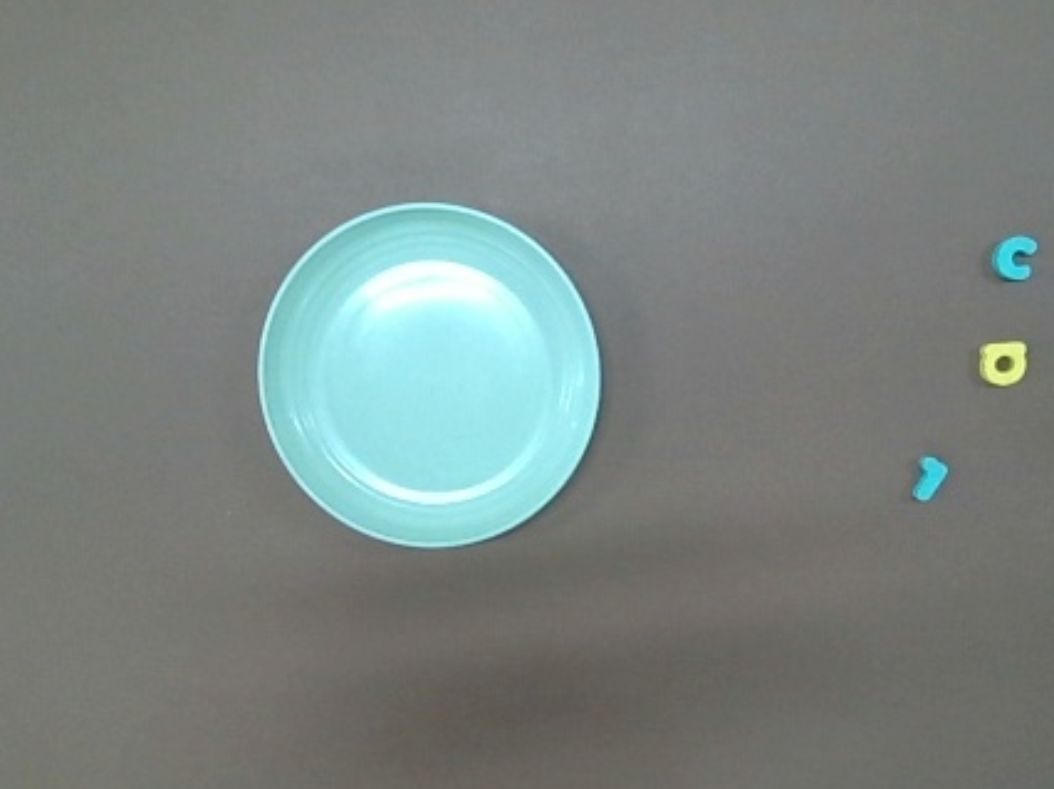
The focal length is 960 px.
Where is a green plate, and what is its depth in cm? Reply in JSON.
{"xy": [429, 369], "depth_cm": 56.8}
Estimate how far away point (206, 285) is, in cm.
56.6
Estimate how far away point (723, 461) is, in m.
0.579
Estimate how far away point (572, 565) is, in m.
0.591
